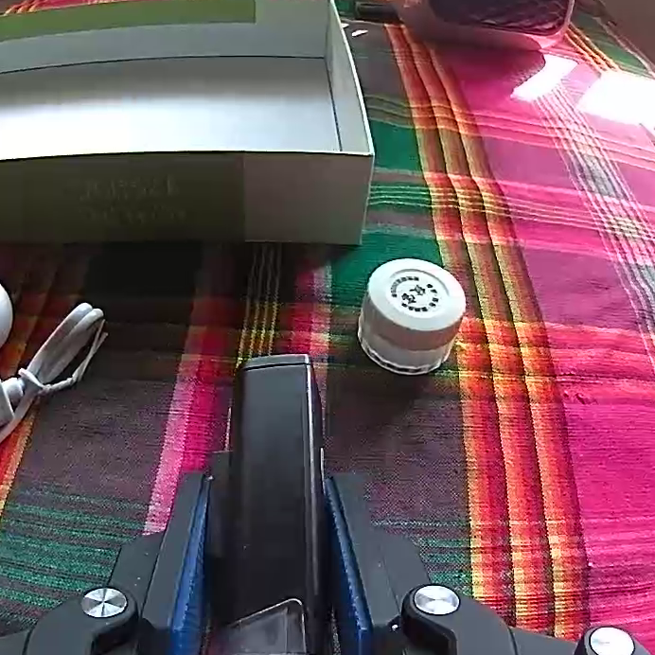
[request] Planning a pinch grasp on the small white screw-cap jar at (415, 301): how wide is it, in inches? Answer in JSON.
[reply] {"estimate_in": 1.0}
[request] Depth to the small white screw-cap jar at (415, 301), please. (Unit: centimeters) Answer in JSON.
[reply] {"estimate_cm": 14.6}
